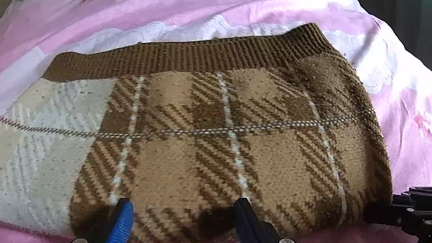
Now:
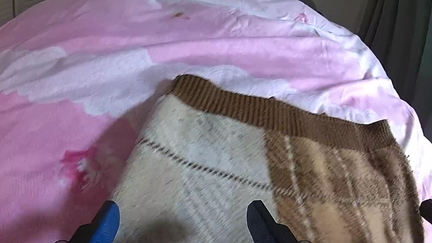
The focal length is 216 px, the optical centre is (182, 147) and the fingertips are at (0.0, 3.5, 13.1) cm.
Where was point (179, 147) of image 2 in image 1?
[27, 118]
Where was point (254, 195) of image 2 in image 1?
[72, 144]
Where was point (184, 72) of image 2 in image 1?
[60, 52]
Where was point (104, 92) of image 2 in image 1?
[7, 94]
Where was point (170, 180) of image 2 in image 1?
[8, 145]
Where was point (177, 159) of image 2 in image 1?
[20, 128]
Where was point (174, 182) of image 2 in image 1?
[11, 145]
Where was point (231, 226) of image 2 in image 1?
[40, 174]
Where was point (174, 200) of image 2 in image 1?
[9, 159]
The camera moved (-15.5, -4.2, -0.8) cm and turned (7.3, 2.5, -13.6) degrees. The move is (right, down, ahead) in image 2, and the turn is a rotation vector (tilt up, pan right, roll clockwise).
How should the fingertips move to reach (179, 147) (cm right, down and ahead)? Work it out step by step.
In image 1: (27, 118)
Lens distortion: too large to triangulate
Depth ≈ 18.3 cm
Right of the camera = (x - centre x) × depth / focal length = (179 - 182) × 18.3 / 216 = -0.3 cm
Down from the camera = (y - centre y) × depth / focal length = (147 - 147) × 18.3 / 216 = 0.0 cm
Offset = (right, down, depth) - fingertips = (-0.3, 0.0, 18.3) - (0.0, 3.5, 13.1) = (-0.3, -3.5, 5.2) cm
Is that point where the fingertips would close? no
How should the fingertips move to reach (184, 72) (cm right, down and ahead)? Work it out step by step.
In image 1: (60, 52)
Lens distortion: too large to triangulate
Depth ≈ 27.8 cm
Right of the camera ≈ 0.2 cm
Down from the camera ≈ -10.1 cm
Offset = (right, down, depth) - fingertips = (0.2, -10.1, 27.8) - (0.0, 3.5, 13.1) = (0.2, -13.6, 14.7) cm
Is that point where the fingertips would close? no
